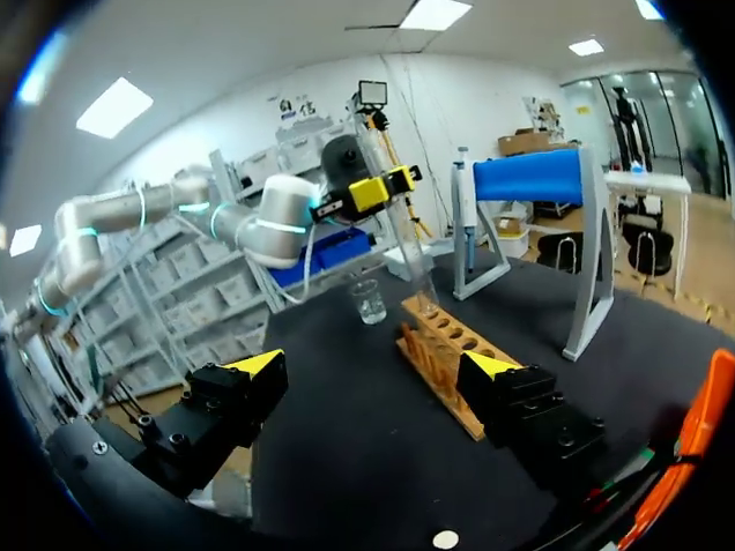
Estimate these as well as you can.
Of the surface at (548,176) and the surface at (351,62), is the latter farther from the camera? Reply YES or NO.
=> YES
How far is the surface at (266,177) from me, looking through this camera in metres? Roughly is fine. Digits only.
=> 1.7
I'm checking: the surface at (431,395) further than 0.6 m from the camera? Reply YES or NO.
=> NO
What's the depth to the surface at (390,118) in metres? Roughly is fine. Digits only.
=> 2.3
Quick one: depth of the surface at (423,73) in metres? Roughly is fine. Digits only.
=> 2.2
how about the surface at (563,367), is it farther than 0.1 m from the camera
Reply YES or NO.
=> YES
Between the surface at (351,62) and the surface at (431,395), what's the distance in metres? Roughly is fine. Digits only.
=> 3.1
